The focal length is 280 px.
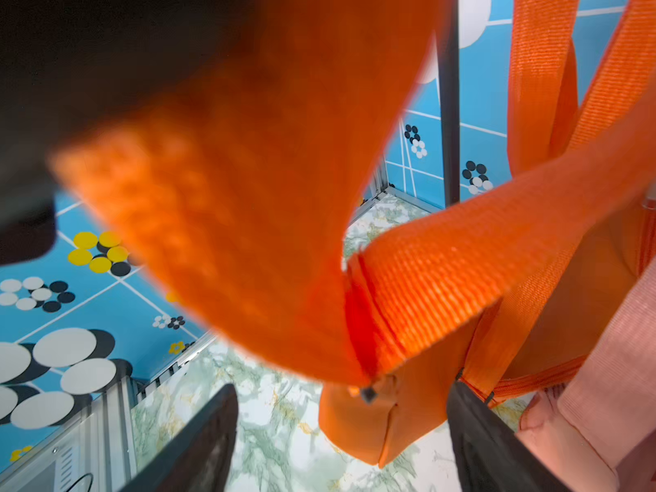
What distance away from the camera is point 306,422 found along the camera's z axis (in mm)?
422

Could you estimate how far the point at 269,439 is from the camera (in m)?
0.423

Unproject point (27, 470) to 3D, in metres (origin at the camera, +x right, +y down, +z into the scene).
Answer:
(-0.530, 0.367, 0.510)

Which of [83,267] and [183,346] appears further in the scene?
[183,346]

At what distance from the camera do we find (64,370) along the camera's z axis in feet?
1.697

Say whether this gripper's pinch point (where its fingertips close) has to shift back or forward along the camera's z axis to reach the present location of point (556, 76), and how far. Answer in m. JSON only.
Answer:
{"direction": "forward", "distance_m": 0.042}

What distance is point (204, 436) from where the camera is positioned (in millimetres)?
80

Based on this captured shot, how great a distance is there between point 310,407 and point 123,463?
0.323 m

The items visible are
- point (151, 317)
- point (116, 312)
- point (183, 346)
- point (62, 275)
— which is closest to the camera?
point (62, 275)

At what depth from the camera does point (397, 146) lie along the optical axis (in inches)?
24.87

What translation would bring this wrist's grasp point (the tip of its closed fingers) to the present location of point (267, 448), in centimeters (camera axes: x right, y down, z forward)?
(-9.2, 23.1, 31.9)

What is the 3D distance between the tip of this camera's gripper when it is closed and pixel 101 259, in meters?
0.546

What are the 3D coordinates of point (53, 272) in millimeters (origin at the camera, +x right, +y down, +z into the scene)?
(-435, 39, 449)

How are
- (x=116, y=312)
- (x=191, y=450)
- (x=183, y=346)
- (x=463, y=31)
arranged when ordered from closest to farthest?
1. (x=191, y=450)
2. (x=463, y=31)
3. (x=116, y=312)
4. (x=183, y=346)

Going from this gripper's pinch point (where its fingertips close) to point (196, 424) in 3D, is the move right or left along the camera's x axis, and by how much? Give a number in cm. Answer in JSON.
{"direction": "left", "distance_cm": 4.0}

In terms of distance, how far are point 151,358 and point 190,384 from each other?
6.00 inches

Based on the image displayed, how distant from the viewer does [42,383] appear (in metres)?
0.505

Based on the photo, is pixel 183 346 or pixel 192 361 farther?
pixel 183 346

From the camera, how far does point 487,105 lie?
432 mm

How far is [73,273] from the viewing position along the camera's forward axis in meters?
0.464

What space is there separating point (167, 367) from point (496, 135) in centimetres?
78.5

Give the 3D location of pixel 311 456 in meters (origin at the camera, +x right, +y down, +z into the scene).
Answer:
(-0.023, 0.277, 0.394)

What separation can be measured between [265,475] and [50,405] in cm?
44.2

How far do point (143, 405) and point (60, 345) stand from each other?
0.562 feet

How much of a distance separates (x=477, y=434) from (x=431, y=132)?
56.2 centimetres

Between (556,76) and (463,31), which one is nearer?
(556,76)

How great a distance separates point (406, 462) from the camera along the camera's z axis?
1.184 ft
